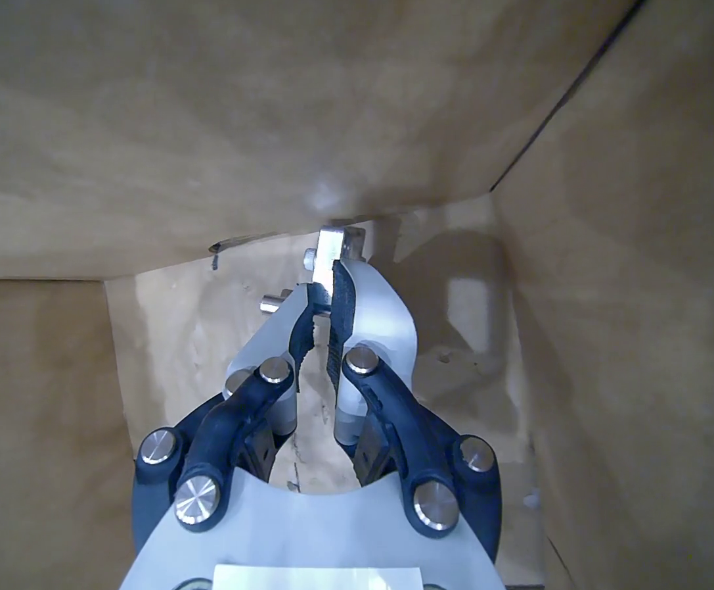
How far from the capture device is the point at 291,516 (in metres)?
0.065

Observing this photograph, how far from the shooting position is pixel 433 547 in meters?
0.065

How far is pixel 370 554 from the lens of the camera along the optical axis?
6.2 cm

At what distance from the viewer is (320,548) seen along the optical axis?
0.061m

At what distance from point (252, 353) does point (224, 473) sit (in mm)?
35

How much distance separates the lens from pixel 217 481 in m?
0.063

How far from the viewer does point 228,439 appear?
69 millimetres

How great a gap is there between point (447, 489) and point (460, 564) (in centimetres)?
1.4

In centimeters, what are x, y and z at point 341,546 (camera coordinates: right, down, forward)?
(-0.4, 5.1, 6.2)

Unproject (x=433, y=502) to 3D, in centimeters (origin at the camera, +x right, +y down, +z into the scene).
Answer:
(1.5, 4.3, 6.6)

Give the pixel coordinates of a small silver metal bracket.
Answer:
[333, 245]

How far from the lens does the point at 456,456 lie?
0.075 meters

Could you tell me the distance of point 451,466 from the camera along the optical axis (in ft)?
0.245

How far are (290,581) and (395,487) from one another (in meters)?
0.027
